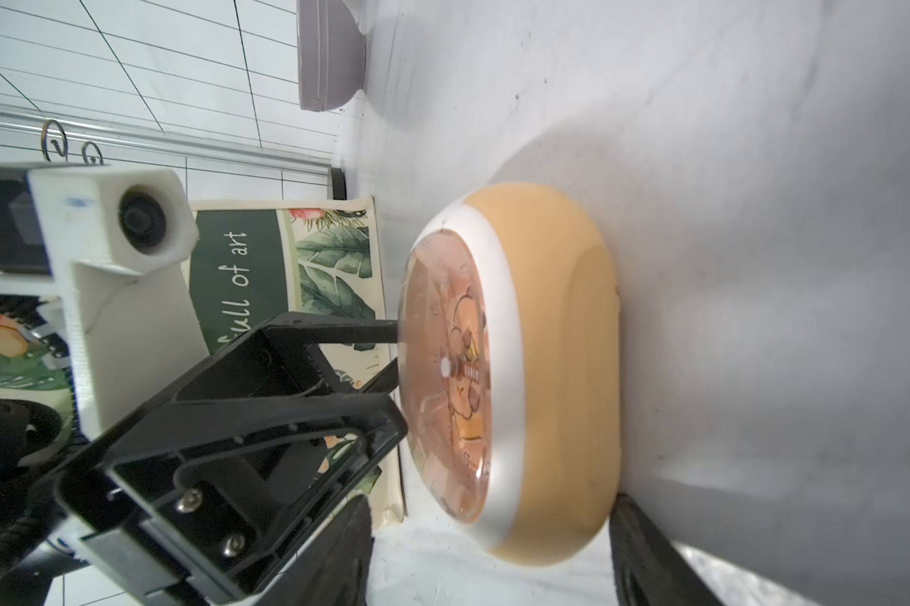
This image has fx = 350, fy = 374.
Input: The clock at pixel (523, 369) or the purple bowl at pixel (326, 51) — which is the hand nearer to? Reply in plain English.
Output: The jaws are nearer to one of the clock at pixel (523, 369) and the purple bowl at pixel (326, 51), namely the clock.
Input: Quick one: fingertip distance to the canvas bag at pixel (326, 258)? Reply in plain English.
Output: The distance from the fingertips to the canvas bag at pixel (326, 258) is 11.9in.
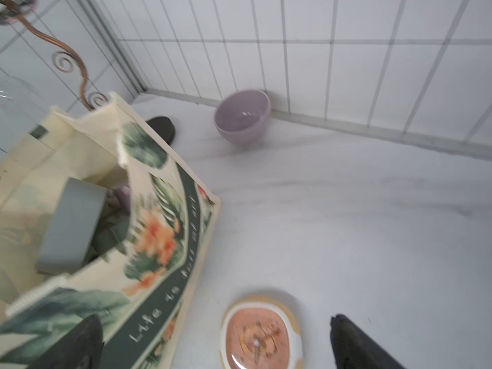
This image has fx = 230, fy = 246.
Input: Quick one: fingertip distance to the peach dish at pixel (259, 340)? Reply in plain English.
Output: The distance from the fingertips to the peach dish at pixel (259, 340) is 9.0in.
